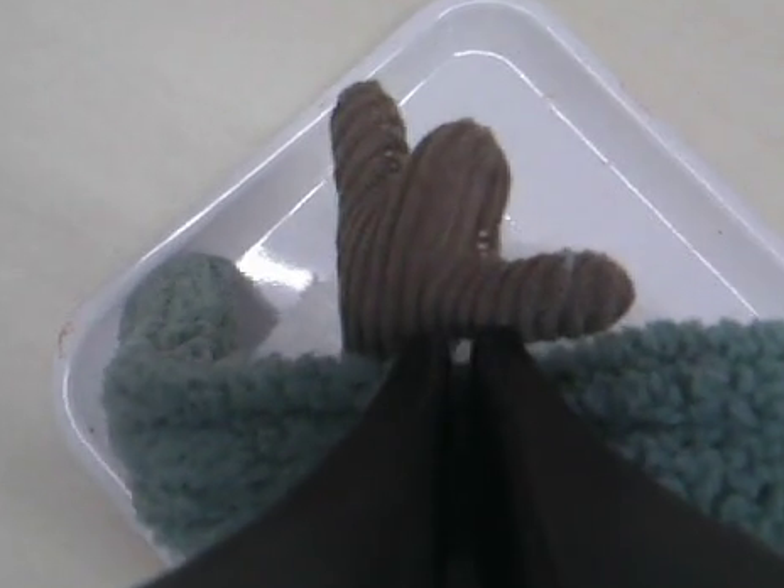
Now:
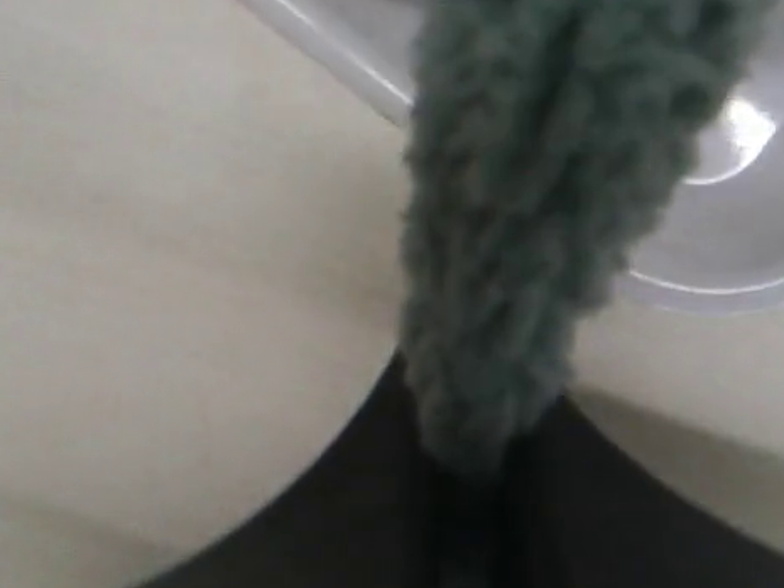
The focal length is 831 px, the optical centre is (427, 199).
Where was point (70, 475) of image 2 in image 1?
out of view
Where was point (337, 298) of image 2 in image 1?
out of view
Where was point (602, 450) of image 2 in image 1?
on the gripper
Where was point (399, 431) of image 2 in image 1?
on the gripper
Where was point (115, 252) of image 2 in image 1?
out of view
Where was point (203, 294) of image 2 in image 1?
out of view
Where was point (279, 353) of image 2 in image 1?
out of view
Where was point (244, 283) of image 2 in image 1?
out of view
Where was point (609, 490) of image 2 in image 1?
on the gripper
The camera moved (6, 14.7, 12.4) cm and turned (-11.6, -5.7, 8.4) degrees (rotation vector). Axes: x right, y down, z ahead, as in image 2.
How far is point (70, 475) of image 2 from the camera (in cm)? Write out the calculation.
Match in image 1: out of view, so can't triangulate
Estimated depth: about 15.0 cm
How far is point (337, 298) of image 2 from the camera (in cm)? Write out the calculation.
Match in image 1: out of view, so can't triangulate
Estimated depth: about 14.5 cm
